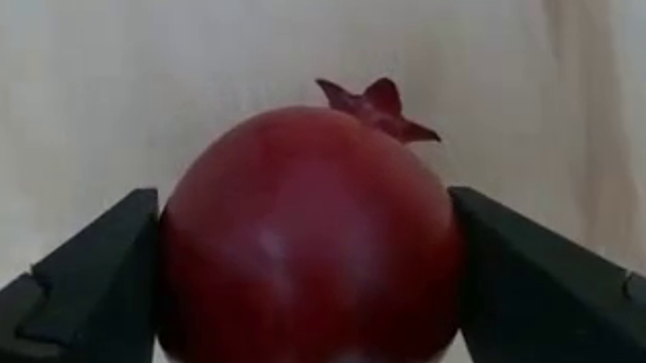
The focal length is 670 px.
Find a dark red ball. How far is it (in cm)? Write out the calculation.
Position in the image: (306, 275)
Edge pixels: (160, 261), (462, 261)
Apparent size = 462 − 160 = 302 px
Actual size ≈ 4.2 cm
Distance from the camera = focal length × actual size ÷ apparent size = 670 × 4.2 ÷ 302 = 9.3 cm
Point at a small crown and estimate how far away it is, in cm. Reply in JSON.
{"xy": [380, 105], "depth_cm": 12.5}
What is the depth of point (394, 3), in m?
0.126
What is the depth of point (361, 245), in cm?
8.6
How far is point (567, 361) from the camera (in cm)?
7.3
